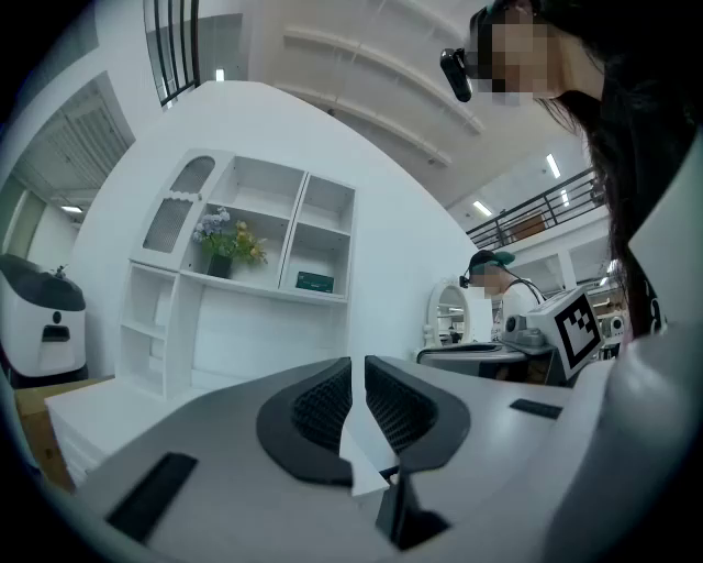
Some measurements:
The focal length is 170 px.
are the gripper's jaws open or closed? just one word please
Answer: open
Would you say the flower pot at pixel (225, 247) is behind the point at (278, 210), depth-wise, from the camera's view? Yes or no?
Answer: No.
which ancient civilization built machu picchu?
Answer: machu picchu was built by the inca in the 15th century.
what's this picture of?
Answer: a fisheye view from a gripper facing a white shelving unit in a big bright indoor space, with a couple of people wearing head-mounted gear off to the right.
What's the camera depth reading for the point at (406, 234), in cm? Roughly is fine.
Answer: 130
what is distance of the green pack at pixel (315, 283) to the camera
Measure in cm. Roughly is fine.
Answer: 70
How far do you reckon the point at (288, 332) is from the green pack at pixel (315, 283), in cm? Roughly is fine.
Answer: 33
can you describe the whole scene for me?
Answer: a gripper with dark textured jaws is in front, pointing toward a white shelving unit that holds a dark pot of flowers and a small green box. on the right, a person with long dark hair leans in close, and another person in a cap is further back near an oval mirror and a black-and-white square marker. the room is large and white, with railings on an upper level and strip lights on the ceiling.
